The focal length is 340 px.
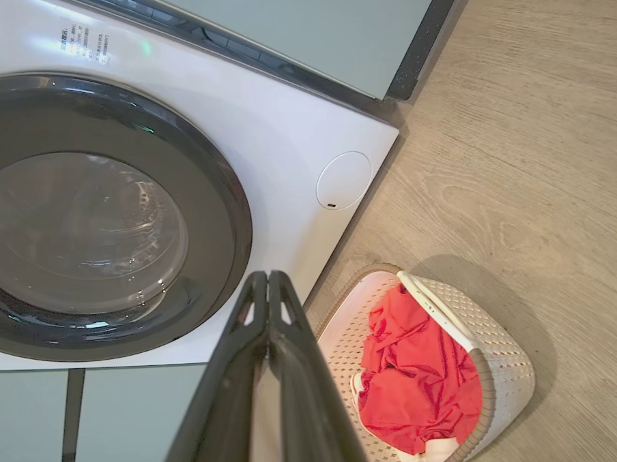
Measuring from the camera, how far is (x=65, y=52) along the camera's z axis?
0.338 meters

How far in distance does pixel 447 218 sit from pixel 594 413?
28.4 cm

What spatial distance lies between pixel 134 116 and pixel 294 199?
0.947ft

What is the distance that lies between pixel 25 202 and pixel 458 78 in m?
0.683

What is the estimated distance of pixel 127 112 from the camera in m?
0.368

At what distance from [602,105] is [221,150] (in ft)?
1.520

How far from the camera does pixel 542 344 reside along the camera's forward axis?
422mm

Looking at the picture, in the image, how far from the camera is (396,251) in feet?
2.016

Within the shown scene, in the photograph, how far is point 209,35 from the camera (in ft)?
1.341

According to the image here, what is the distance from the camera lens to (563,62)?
1.453ft

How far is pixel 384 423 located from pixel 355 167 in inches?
15.75

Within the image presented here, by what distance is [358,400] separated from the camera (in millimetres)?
544

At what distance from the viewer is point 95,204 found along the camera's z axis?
465mm

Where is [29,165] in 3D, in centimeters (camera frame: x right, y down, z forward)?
(-36.5, -8.6, 39.1)

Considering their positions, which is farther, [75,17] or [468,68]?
[468,68]

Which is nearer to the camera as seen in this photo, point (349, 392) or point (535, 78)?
point (535, 78)

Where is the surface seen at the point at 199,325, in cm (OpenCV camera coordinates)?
(-20.4, 17.8, 61.4)

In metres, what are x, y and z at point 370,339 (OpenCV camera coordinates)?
(0.092, 0.163, 0.524)

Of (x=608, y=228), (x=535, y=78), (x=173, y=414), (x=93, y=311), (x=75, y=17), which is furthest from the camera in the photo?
(x=173, y=414)

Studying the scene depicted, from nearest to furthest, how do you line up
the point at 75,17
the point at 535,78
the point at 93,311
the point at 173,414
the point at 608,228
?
the point at 75,17 → the point at 608,228 → the point at 535,78 → the point at 93,311 → the point at 173,414

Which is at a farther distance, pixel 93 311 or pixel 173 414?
pixel 173 414

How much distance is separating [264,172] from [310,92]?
0.454 ft

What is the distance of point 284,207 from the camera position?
0.585m
